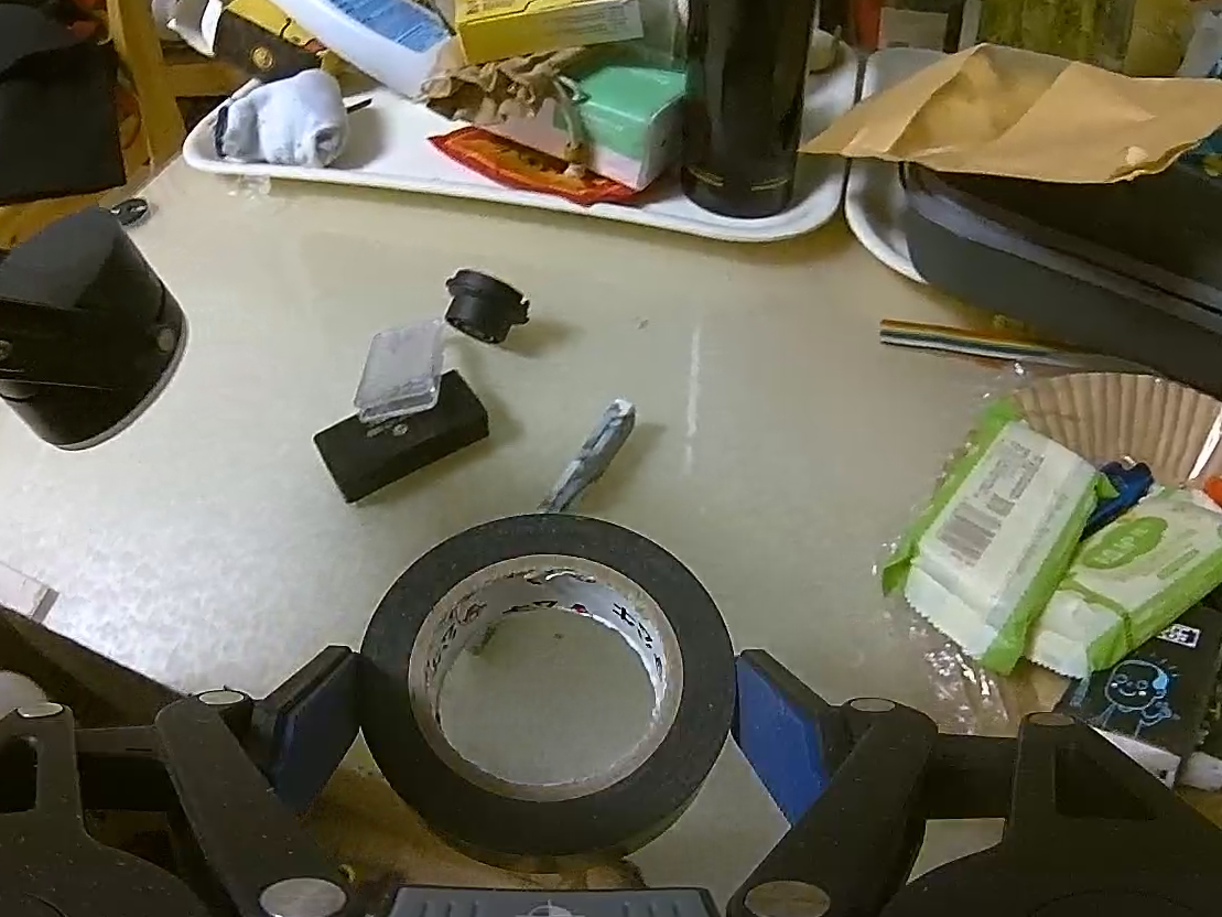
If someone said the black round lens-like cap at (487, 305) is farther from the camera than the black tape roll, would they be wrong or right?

right

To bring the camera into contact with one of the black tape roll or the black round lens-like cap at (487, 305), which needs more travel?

the black round lens-like cap

